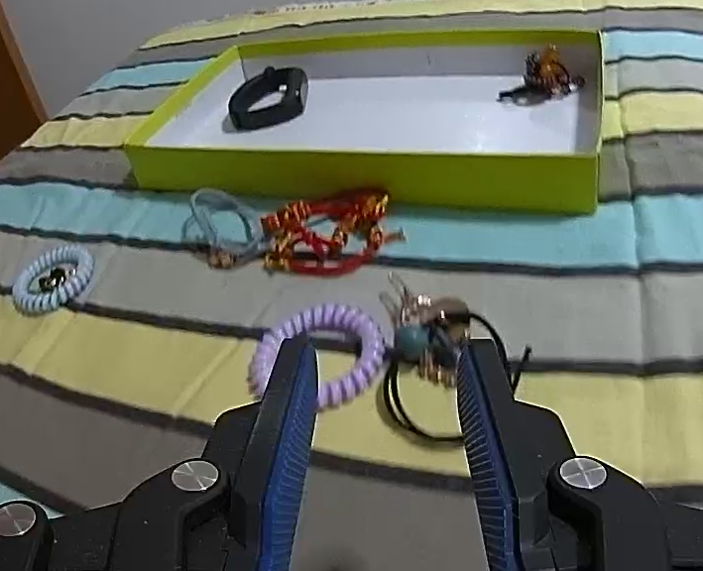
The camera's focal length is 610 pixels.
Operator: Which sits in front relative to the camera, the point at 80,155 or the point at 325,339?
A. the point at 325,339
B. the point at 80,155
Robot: A
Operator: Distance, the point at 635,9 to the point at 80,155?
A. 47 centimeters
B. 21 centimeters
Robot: A
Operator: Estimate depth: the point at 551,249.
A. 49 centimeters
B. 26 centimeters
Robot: B
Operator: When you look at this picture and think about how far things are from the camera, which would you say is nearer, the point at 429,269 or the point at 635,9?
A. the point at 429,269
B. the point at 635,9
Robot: A
